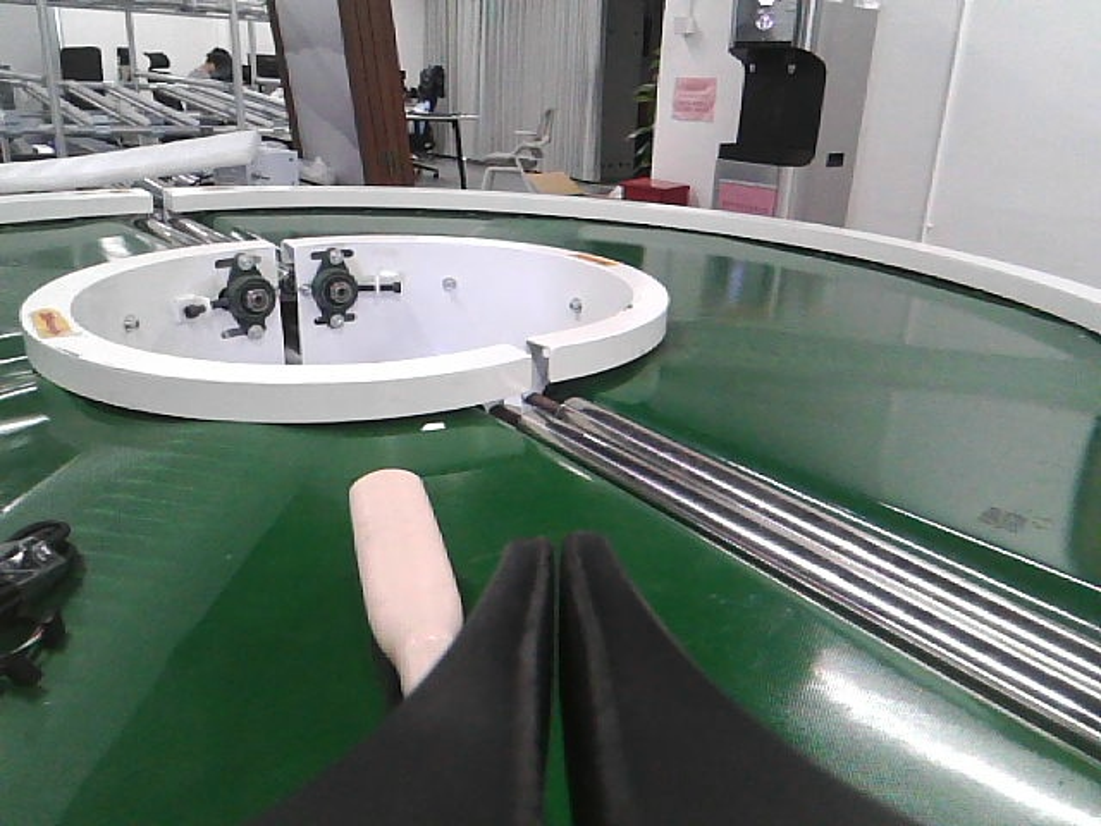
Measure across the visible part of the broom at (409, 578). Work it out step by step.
Real size ≈ 3.8 cm
Edges: (362, 590), (450, 568)
Size in the image = √((450 − 362)² + (590 − 568)²) = 91 px
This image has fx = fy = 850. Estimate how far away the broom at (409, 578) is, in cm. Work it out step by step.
Depth = focal length × real size / size in the image = 850 × 3.8 / 91 = 35.5 cm
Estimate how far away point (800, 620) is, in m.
0.436
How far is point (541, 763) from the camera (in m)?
0.072
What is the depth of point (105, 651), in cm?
39.1
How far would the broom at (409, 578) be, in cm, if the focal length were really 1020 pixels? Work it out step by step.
Depth = focal length × real size / size in the image = 1020 × 3.8 / 91 = 42.6 cm
